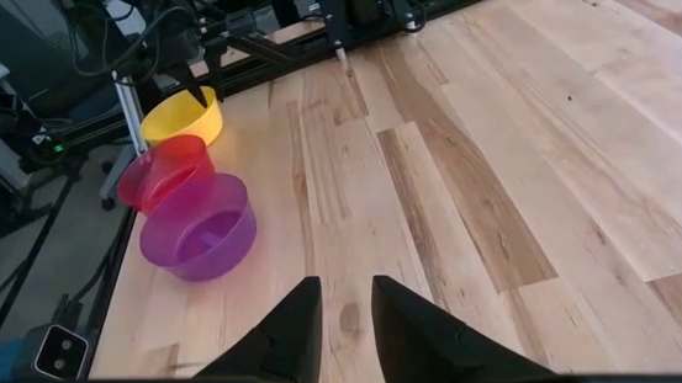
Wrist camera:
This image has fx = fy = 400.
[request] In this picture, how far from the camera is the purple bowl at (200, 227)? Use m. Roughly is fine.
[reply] Approximately 0.45 m
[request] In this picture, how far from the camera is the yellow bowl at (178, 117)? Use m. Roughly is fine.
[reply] Approximately 0.61 m
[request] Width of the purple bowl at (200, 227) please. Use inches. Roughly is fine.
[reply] Approximately 5 in
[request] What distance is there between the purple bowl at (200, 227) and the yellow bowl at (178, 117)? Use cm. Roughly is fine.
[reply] Approximately 24 cm
